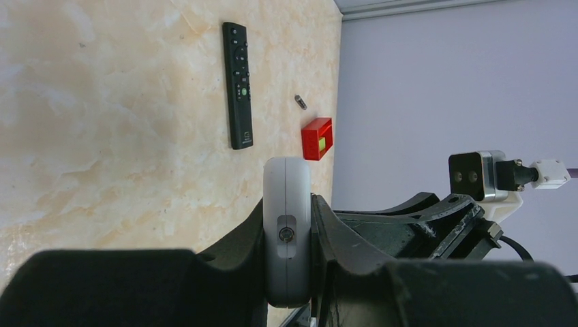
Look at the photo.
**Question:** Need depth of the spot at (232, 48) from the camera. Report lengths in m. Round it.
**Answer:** roughly 0.35 m

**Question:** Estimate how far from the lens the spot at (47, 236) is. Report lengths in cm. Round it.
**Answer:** roughly 20 cm

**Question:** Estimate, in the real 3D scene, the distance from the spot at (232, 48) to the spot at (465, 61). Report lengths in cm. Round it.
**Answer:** roughly 63 cm

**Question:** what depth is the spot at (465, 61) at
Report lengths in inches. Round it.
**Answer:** roughly 28 in

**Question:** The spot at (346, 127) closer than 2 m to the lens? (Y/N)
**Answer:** Y

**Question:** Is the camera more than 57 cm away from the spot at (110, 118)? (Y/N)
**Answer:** N

